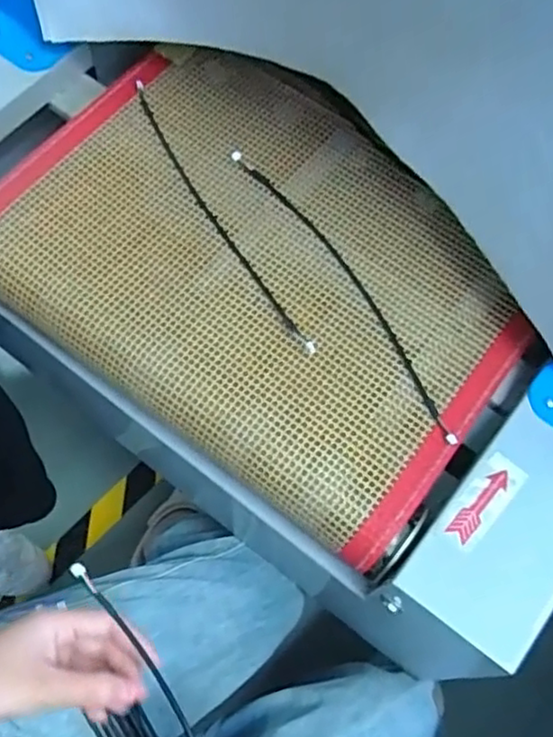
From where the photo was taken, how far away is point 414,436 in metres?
0.45

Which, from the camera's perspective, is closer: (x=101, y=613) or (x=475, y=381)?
(x=101, y=613)

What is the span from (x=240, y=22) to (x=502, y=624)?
0.44 meters

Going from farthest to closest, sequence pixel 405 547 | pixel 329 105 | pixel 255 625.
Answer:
1. pixel 329 105
2. pixel 255 625
3. pixel 405 547

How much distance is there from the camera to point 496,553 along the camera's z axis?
0.41 metres

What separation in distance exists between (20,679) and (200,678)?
0.664 feet

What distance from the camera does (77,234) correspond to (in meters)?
0.51

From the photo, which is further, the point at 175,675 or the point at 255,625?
the point at 255,625

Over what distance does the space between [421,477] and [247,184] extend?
0.27 metres

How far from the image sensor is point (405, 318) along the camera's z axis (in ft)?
1.65

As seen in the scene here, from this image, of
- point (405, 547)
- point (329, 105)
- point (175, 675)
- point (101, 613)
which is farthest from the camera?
point (329, 105)

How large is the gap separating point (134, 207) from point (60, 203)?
2.23 inches

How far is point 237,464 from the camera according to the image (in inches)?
17.95

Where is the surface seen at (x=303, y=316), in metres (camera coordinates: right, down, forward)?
(0.019, -0.036, 0.493)

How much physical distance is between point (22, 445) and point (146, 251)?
341mm

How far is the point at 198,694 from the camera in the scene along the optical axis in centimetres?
50.0

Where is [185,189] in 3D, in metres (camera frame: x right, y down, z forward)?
(-0.072, -0.137, 0.530)

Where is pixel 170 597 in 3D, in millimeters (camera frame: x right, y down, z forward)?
(-84, 183, 506)

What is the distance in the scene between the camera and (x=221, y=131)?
56.2 centimetres

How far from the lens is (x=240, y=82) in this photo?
0.59 meters

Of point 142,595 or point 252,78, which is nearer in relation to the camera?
point 142,595

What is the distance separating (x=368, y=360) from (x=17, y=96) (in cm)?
35.8

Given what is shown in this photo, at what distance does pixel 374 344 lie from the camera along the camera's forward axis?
48.5 cm
